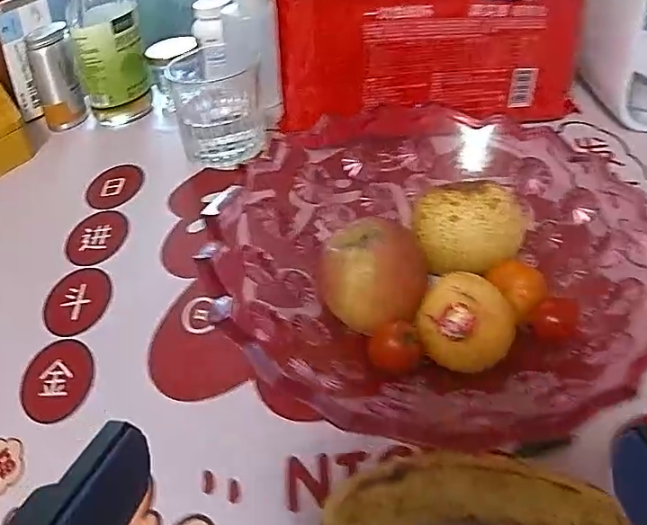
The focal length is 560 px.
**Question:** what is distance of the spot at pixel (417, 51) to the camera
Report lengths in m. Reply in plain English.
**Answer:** The distance from the camera to the spot at pixel (417, 51) is 0.433 m.

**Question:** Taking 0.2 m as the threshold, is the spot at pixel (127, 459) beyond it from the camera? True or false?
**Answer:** false

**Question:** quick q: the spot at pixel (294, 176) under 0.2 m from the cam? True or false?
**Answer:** false

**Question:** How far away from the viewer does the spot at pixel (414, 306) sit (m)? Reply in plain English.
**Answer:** Seen from the camera, the spot at pixel (414, 306) lies at a depth of 0.303 m.

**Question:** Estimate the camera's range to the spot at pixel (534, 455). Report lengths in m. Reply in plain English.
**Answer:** The spot at pixel (534, 455) has a depth from the camera of 0.271 m.

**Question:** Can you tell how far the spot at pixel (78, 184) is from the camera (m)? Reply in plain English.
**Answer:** From the lens, the spot at pixel (78, 184) is about 0.479 m away.

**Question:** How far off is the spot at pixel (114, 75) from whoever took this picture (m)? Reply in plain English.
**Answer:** In this image, the depth of the spot at pixel (114, 75) is roughly 0.508 m.

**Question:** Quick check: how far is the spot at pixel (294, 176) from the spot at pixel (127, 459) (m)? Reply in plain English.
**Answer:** The segment joining the spot at pixel (294, 176) and the spot at pixel (127, 459) has a length of 0.289 m.

